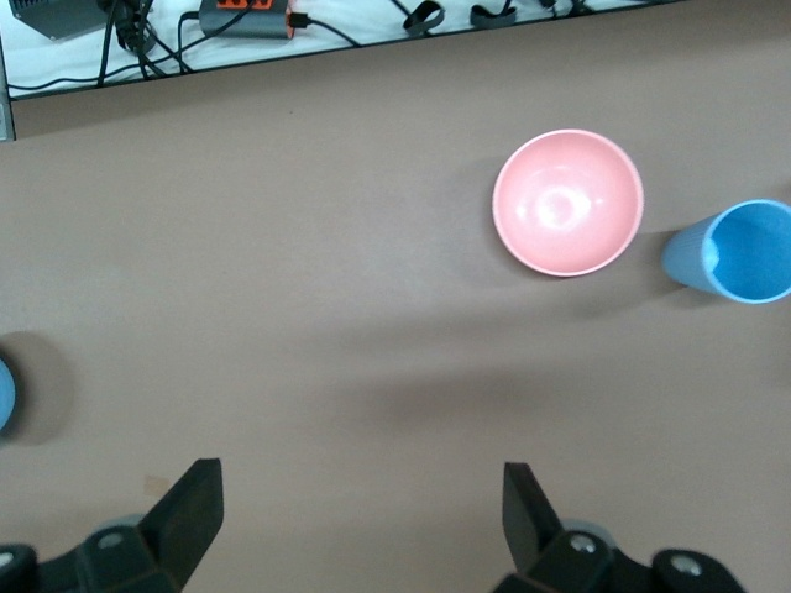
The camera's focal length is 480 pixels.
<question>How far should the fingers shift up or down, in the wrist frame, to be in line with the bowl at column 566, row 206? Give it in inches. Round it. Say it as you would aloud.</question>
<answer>Up five inches.</answer>
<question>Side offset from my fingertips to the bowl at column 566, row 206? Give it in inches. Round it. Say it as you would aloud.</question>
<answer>Right seven inches.</answer>
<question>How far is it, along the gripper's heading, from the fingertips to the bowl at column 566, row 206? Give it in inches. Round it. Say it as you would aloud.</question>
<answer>Thirteen inches.</answer>
